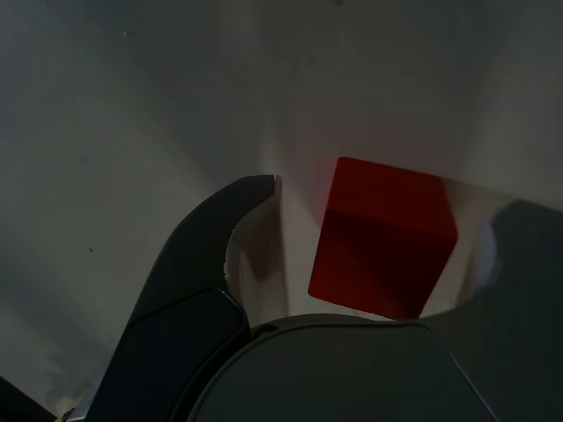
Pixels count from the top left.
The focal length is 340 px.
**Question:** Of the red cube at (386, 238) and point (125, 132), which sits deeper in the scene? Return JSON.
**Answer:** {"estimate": "point (125, 132)"}

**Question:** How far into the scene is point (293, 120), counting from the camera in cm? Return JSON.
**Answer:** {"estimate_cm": 14}

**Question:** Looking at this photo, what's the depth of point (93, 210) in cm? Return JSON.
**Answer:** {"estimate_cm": 19}

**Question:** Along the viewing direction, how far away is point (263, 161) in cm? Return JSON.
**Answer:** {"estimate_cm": 15}

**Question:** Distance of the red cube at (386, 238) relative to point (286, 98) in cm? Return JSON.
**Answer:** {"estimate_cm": 7}

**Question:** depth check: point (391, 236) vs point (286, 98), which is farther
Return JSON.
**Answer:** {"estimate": "point (286, 98)"}

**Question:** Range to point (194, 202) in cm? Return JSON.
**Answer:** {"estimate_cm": 17}

